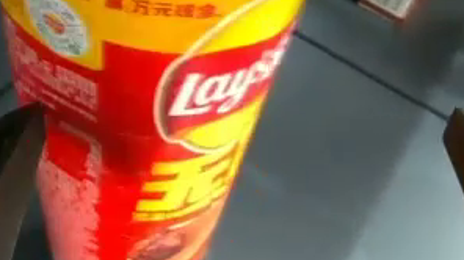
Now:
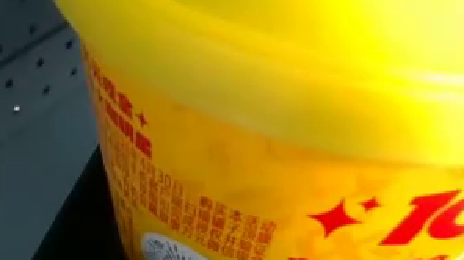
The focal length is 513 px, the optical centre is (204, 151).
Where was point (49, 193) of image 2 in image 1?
hidden
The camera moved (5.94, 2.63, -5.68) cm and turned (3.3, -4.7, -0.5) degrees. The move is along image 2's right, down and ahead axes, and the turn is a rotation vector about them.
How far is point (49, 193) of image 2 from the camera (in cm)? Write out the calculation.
Same point in image 1: hidden, so can't triangulate
Depth by eye ≈ 30.8 cm
